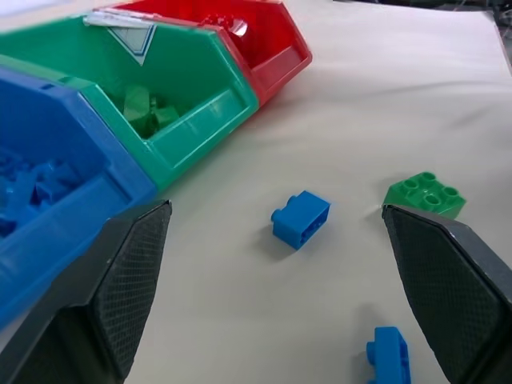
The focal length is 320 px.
Operator: The small blue block at x=298, y=222 width? In cm, please. Just the number.
Robot: 2.4
Operator: Compute the depth of the small blue block at x=298, y=222 in camera coordinates. In cm, please. Just the number.
Robot: 18.0
Operator: Find the distance between the red bin at x=258, y=31 and the camera. In cm, please. Just the number.
Robot: 32.7
